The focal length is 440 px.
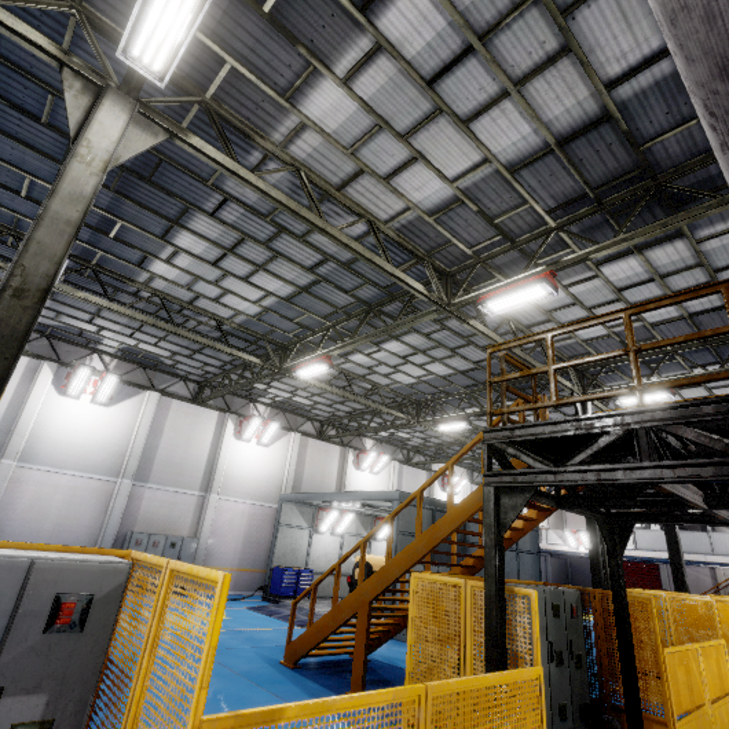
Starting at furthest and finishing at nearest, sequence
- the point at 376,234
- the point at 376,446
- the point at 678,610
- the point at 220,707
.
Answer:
the point at 376,446
the point at 678,610
the point at 376,234
the point at 220,707

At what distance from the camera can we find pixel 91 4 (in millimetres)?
6160

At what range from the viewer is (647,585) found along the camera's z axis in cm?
3740

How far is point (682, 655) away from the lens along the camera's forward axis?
26.2ft

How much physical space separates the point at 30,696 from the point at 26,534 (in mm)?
17087

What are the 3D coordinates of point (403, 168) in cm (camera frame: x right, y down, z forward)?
(75, -375, 822)

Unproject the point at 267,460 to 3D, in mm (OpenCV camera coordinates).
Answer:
(-5108, 4998, 23520)

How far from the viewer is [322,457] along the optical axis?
26.0m

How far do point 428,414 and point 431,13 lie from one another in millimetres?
18756

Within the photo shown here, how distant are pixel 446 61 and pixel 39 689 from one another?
8.24 meters

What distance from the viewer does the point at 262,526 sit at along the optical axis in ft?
74.0

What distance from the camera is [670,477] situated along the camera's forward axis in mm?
4452

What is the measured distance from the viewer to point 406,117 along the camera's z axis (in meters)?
7.30

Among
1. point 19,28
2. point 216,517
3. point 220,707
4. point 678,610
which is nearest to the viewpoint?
point 19,28

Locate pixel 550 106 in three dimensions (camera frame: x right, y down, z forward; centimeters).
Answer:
(299, -414, 684)

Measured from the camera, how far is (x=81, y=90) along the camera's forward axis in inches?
234

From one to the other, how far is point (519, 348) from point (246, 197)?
8617mm

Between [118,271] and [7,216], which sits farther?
[118,271]

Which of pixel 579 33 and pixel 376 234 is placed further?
pixel 376 234

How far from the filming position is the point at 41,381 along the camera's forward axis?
17404 mm

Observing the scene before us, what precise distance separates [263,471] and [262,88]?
19.4 metres

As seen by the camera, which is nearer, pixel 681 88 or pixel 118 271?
pixel 681 88

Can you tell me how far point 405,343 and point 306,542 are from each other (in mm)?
12170
